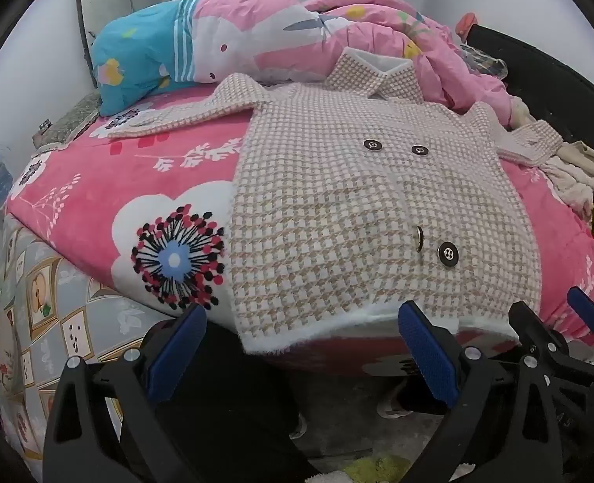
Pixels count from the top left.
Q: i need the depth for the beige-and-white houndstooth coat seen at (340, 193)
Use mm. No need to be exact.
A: 251 millimeters.
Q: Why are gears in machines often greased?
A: Grease reduces friction and wear between the moving teeth.
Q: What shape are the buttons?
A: The buttons are round.
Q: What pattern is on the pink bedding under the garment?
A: Large flowers and white leafy sprigs
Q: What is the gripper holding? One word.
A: Nothing
